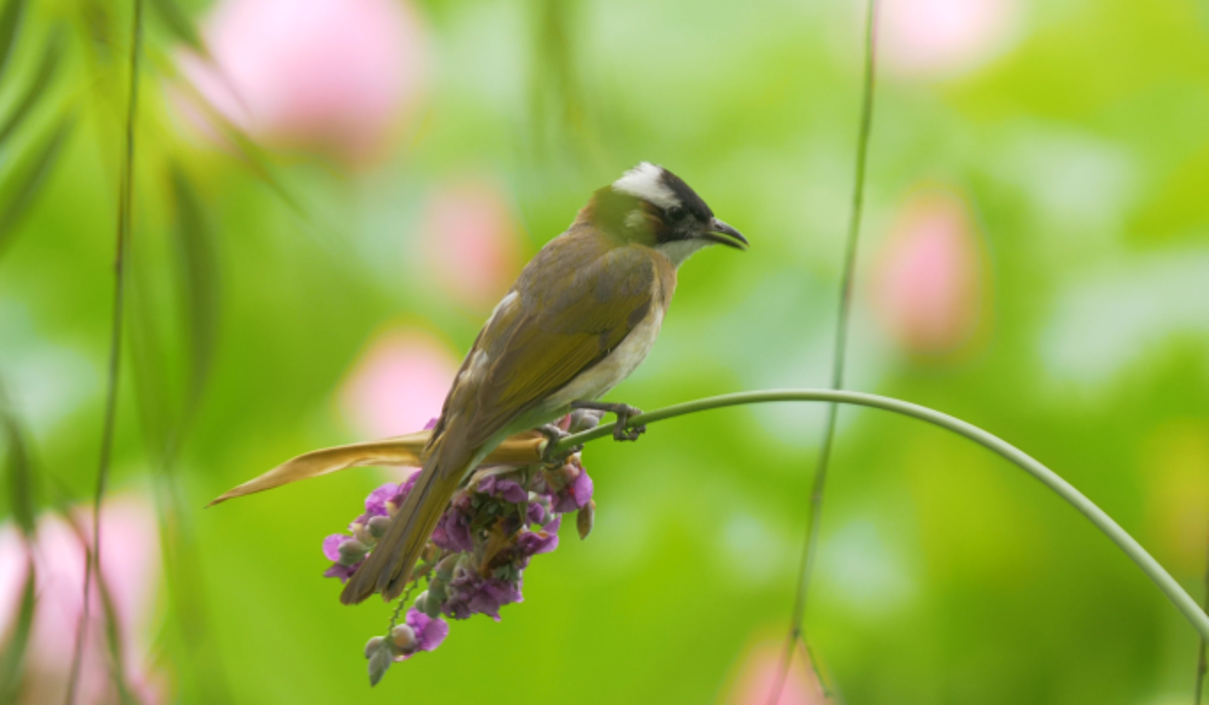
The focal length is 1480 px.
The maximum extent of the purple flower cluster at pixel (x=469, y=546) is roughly 80 millimeters.
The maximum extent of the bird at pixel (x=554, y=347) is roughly 185 millimeters.
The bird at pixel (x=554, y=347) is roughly 64 millimeters across.
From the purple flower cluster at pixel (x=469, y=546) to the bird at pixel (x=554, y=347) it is 92 millimeters.
